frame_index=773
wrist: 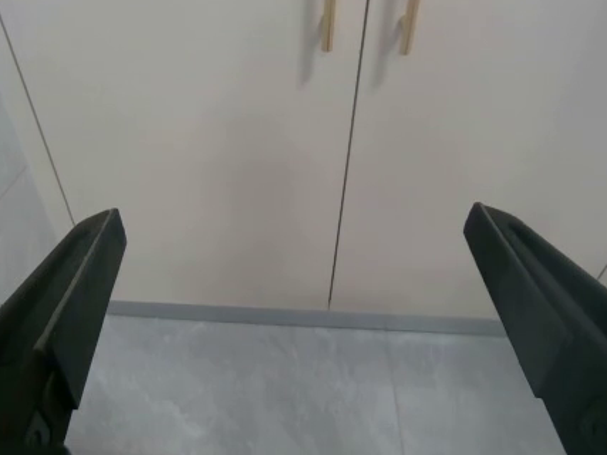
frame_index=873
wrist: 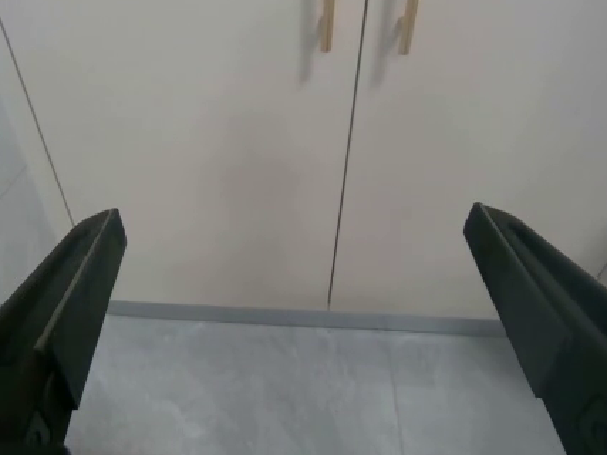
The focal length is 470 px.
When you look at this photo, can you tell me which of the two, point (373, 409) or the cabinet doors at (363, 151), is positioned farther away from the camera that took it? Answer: Point (373, 409).
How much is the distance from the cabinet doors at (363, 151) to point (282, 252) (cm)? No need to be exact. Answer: 20 cm.
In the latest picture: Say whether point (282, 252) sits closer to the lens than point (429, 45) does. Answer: No.
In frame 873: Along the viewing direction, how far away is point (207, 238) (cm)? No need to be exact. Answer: 67 cm.
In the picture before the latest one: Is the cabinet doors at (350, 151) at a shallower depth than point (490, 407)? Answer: Yes.
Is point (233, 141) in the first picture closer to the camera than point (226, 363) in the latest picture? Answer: Yes.
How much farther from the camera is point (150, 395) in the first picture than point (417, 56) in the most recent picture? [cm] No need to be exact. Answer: 26 cm.
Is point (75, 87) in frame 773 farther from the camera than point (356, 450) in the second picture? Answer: No.
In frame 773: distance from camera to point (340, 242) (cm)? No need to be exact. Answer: 67 cm.
